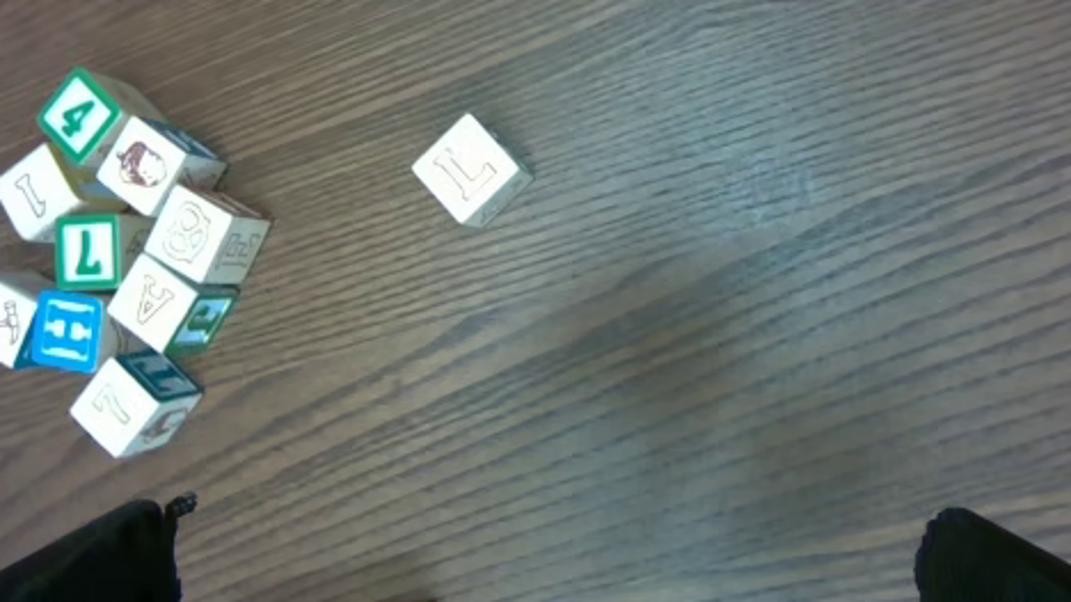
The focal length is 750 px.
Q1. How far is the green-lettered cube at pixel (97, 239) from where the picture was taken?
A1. 29.7 centimeters.

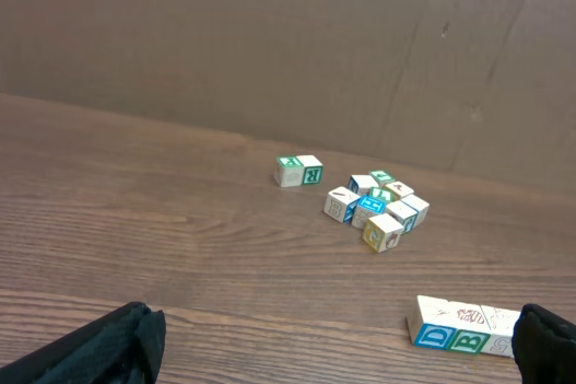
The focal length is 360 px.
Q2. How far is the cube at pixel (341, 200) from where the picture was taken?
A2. 42.8 centimeters.

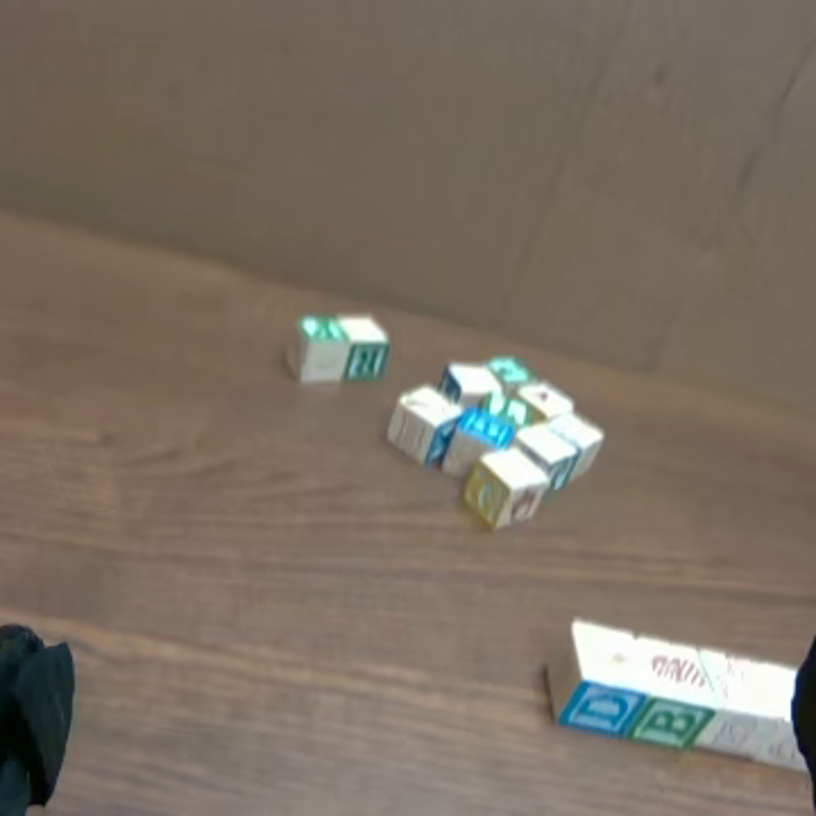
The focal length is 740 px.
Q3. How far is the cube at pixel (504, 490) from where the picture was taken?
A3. 39.4 centimeters.

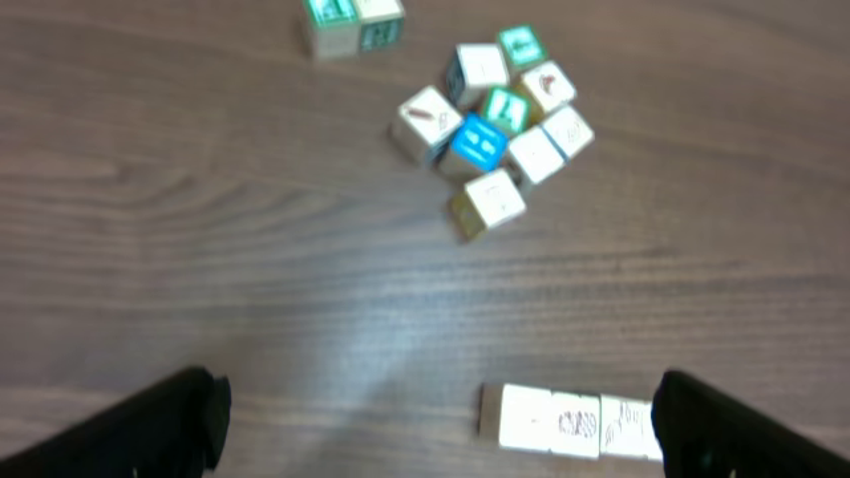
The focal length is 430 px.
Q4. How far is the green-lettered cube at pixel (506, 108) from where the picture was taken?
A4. 28.3 centimeters.

